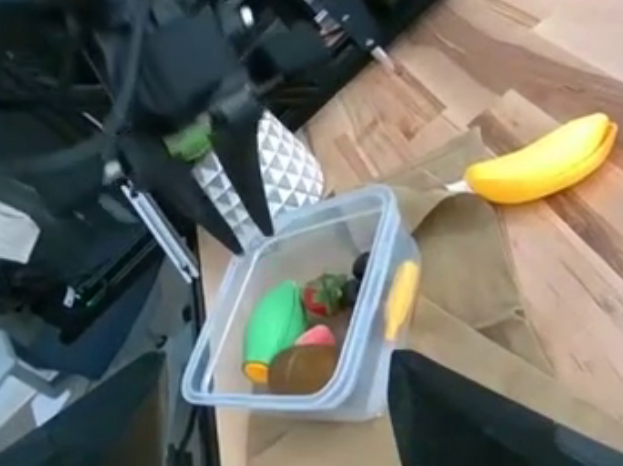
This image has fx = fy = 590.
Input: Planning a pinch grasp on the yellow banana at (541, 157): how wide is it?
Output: 0.036 metres
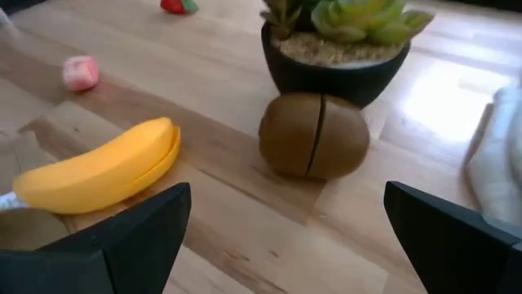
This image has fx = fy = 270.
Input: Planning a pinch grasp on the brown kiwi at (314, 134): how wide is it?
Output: 0.063 metres
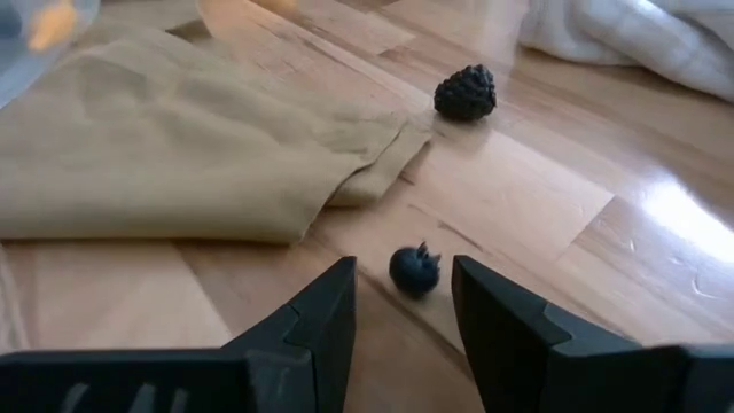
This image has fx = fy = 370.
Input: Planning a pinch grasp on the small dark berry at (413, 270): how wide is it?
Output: 0.016 metres
